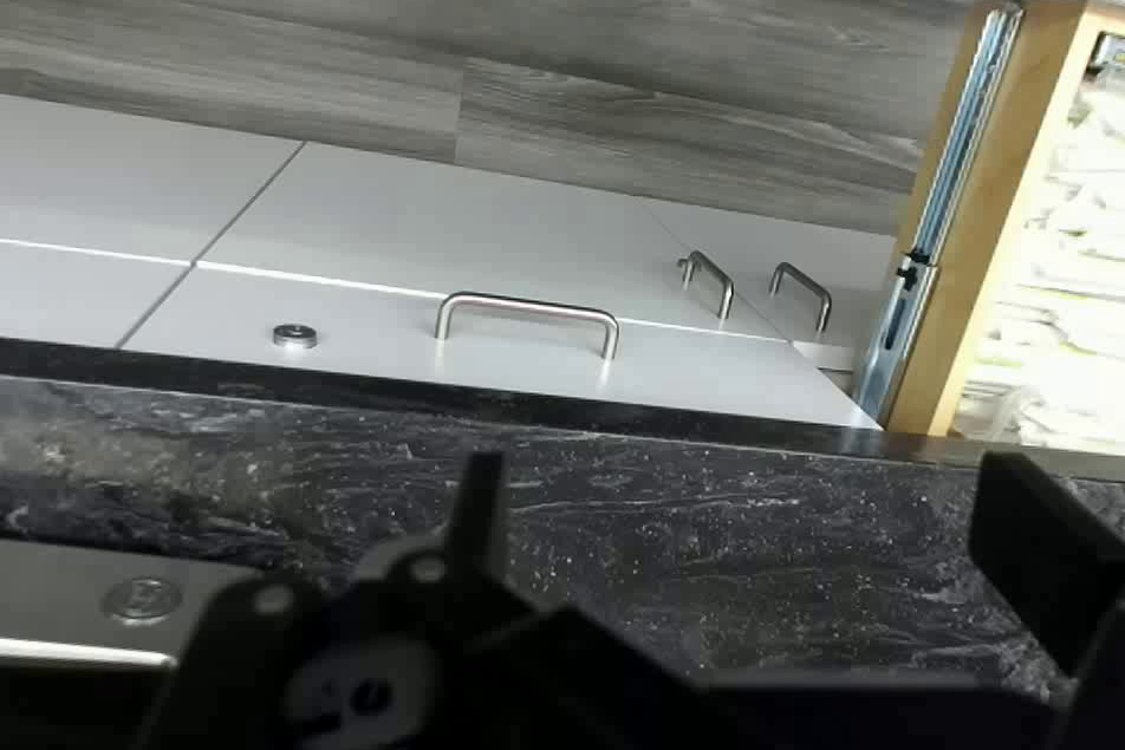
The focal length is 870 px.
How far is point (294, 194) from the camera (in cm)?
78.9
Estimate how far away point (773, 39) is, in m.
1.211
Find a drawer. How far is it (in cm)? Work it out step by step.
Position in the image: (680, 369)
Edge pixels: (159, 307), (829, 380)
Apparent span = sqrt((829 - 159)**2 + (380 - 307)**2) = 674 px
Real span ~ 41.3 cm
Distance from the camera = focal length * real span / apparent span = 870 * 41.3 / 674 = 53.3 cm
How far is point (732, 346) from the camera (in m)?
0.609
